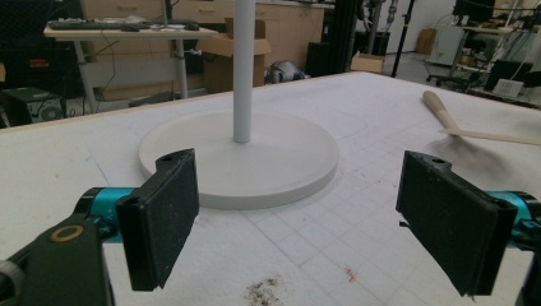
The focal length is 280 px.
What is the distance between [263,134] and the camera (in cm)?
32.0

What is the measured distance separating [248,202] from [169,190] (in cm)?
14.2

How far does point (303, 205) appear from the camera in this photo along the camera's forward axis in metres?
0.23

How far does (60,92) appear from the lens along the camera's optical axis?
228.0 centimetres

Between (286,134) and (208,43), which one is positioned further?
(208,43)

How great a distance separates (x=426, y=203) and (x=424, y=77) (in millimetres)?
4284

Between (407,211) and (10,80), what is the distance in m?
3.02

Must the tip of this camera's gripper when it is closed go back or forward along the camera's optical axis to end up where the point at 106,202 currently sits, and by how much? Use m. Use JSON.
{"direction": "back", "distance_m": 0.038}

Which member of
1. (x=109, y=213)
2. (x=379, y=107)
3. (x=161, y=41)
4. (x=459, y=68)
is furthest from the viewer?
(x=459, y=68)

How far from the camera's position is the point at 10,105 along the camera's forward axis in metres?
1.37

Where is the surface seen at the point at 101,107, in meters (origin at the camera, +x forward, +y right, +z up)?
(2.184, -1.344, 0.359)

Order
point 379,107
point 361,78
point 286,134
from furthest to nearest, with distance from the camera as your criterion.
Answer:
point 361,78 → point 379,107 → point 286,134

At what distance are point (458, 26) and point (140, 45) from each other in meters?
3.87

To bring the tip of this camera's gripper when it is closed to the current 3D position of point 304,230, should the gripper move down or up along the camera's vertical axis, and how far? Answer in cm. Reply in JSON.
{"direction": "down", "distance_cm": 4.9}

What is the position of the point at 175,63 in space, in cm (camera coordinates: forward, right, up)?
(191.0, -66.0, 62.2)

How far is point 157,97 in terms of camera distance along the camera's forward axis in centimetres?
231.5

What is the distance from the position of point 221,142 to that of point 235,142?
0.049 ft

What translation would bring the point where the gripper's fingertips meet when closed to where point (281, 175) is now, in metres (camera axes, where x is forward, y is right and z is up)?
(0.134, 0.000, -0.012)

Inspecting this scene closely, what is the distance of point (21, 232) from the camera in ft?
0.62

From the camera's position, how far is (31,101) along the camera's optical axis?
4.247 feet

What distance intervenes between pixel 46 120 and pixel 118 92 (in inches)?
40.03

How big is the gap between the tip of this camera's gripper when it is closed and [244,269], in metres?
0.09

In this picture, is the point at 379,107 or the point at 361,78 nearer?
the point at 379,107

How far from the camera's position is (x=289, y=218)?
0.21m

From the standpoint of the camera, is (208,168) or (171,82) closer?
(208,168)

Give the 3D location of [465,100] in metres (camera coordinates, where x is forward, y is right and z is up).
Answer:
(0.542, 0.383, 0.104)

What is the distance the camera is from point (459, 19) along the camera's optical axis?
3.61 meters
